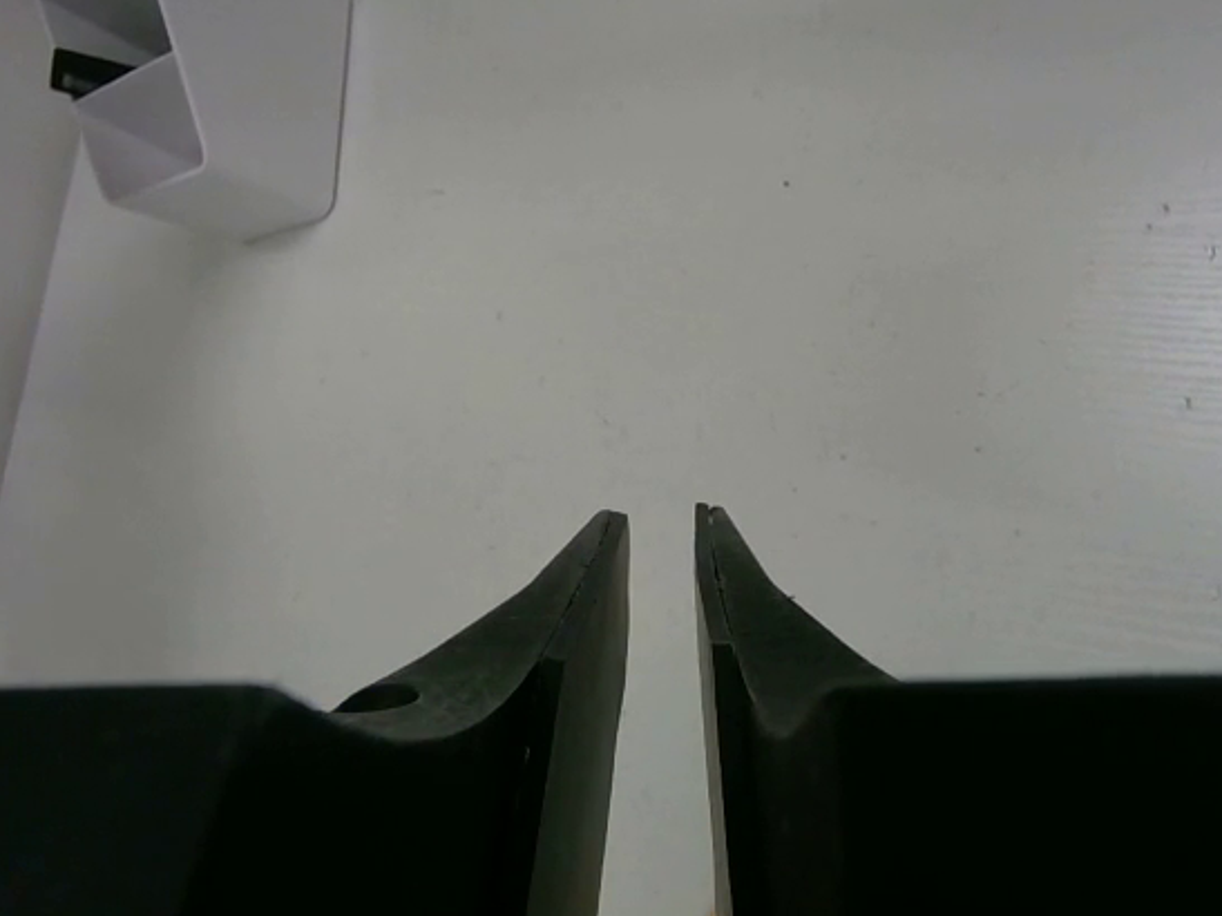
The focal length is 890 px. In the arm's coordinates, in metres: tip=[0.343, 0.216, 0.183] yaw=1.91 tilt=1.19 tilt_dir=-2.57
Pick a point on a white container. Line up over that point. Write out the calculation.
White container: pixel (220, 137)
Spot straight below the gripper: (933, 577)
Error right in the picture: about -0.289 m
Error up in the picture: about 0.209 m
Picture right, in the arm's axes = (cos(yaw), sin(yaw)) = (cos(1.91), sin(1.91)) = (-0.333, 0.943)
Picture up, in the arm's axes = (-sin(yaw), cos(yaw)) = (-0.943, -0.333)
Move = error right * picture right + error up * picture up = -0.289 * (-0.333, 0.943) + 0.209 * (-0.943, -0.333) = (-0.101, -0.342) m
New position = tip + move = (0.343, 0.216) + (-0.101, -0.342) = (0.242, -0.126) m
Length of the move = sqrt((-0.101)^2 + (-0.342)^2) = 0.357 m
Lined up before the move (within 0.02 m)? 0.357 >= 0.02, so no
